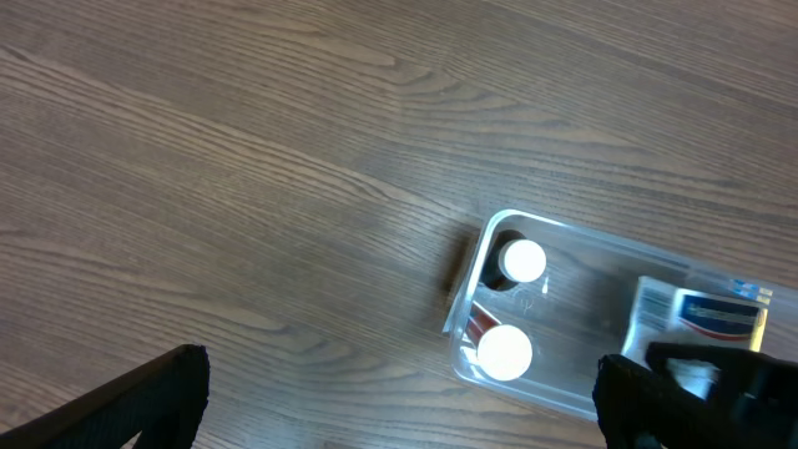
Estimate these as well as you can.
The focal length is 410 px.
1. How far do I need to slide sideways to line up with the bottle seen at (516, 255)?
8.0 cm right, roughly.
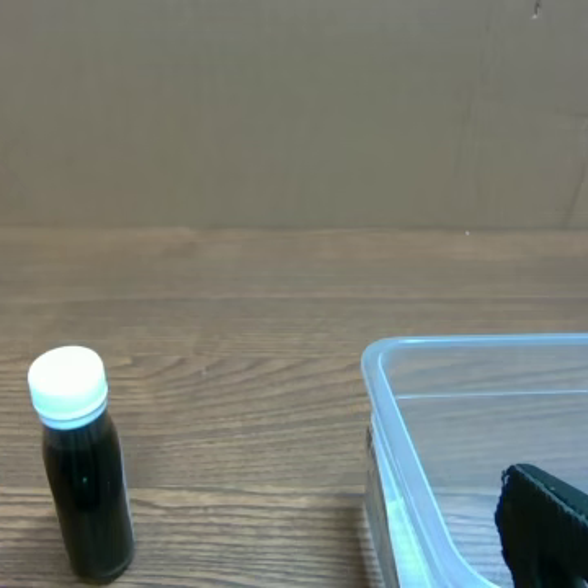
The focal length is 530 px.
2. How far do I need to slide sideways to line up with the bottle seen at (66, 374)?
6.9 cm left, roughly.
